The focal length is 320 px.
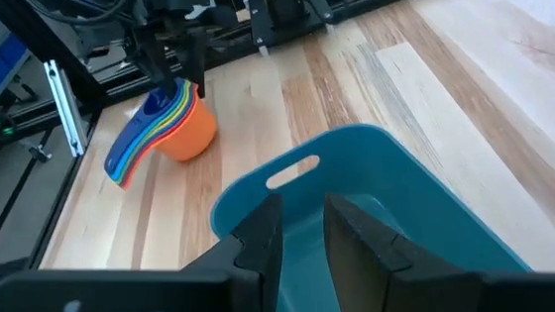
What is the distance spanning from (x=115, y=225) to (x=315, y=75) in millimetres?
316

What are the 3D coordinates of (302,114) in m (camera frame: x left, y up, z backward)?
(-0.031, 0.051, -0.399)

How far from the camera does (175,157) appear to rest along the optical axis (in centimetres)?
40.3

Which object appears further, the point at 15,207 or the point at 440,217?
the point at 15,207

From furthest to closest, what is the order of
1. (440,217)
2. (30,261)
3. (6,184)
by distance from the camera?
1. (6,184)
2. (30,261)
3. (440,217)

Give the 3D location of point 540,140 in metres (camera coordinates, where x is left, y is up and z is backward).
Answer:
(-0.230, 0.014, -0.282)

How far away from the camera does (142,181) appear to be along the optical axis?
41.2cm

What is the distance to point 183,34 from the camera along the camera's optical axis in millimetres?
368

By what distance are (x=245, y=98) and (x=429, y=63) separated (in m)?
0.241

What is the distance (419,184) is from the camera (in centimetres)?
21.7

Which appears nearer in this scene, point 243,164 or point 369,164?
point 369,164

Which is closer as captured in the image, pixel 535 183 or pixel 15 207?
pixel 535 183

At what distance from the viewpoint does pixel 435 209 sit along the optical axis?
211 mm

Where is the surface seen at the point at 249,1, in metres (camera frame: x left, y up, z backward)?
(0.053, 0.290, -0.599)

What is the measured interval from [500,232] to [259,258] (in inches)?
9.99

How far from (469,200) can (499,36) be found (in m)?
0.234

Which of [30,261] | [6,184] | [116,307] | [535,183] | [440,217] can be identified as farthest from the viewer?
[6,184]

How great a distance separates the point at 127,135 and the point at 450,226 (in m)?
0.339

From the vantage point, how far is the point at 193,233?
33.3 cm

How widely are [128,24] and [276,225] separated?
328mm

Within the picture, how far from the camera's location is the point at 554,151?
272mm

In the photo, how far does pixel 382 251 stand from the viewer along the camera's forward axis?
0.068 m

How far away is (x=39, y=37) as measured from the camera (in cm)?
46.2
